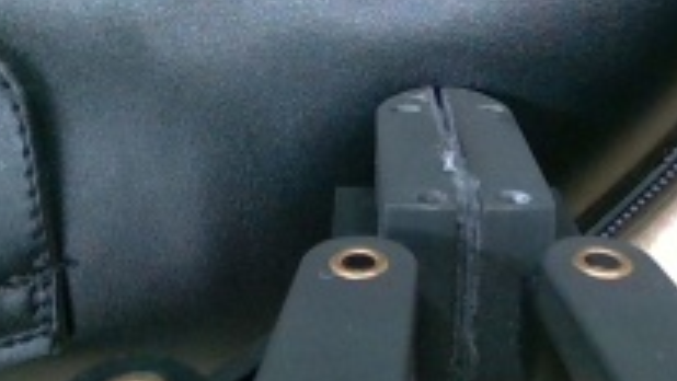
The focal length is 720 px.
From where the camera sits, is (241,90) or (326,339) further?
(241,90)

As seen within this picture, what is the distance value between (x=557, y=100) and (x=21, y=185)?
0.073 m

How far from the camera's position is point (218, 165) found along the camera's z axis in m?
0.097

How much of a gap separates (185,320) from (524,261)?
49mm

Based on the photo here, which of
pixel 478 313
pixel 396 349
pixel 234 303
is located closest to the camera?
pixel 396 349

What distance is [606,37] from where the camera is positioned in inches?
3.70

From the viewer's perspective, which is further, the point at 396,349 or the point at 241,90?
the point at 241,90

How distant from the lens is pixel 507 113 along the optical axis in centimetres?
9.3

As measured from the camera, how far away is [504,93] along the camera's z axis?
97mm

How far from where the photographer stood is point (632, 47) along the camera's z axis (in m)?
0.095

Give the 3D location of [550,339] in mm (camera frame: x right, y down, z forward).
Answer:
(21, 15, 73)

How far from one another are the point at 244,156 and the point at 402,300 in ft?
0.125

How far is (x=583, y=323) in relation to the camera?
0.208 feet

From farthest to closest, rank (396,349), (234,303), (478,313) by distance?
(234,303) > (478,313) > (396,349)

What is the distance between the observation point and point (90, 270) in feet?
0.329

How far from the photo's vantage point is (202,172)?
0.097 meters

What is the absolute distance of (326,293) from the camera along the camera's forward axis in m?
0.069

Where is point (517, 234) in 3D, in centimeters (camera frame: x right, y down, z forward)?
(2.0, 0.5, 7.8)

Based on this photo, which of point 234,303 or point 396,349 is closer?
point 396,349

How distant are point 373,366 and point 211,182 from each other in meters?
0.046

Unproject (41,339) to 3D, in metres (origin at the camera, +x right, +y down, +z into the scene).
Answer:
(-0.040, 0.020, 0.102)
